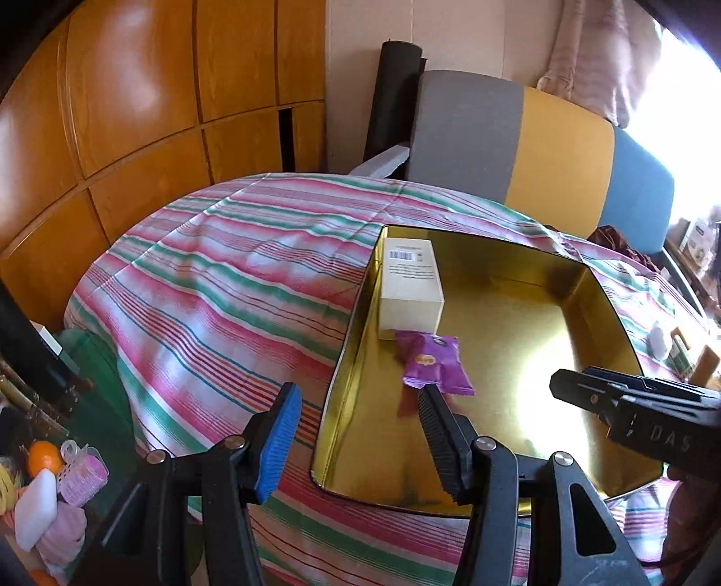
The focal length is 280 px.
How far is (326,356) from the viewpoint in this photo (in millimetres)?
235

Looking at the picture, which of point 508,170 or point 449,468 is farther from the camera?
point 508,170

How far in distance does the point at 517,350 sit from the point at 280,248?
12.16 inches

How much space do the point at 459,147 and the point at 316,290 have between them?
0.835 meters

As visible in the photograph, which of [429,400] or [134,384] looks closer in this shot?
[429,400]

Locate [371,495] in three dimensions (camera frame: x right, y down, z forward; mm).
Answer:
(9, 118, 154)

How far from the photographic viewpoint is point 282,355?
0.765ft

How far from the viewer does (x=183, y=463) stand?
6.5cm

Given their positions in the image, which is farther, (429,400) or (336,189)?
(336,189)

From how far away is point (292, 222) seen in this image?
407 millimetres

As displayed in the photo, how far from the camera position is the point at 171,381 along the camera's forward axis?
0.201m

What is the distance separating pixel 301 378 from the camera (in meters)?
0.218

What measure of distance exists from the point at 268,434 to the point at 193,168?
82.2 centimetres

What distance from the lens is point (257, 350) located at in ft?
0.774

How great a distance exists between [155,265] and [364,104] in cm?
116.2

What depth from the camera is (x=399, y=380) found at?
216 mm

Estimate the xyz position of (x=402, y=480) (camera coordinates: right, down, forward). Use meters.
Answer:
(0.030, 0.111, 0.161)
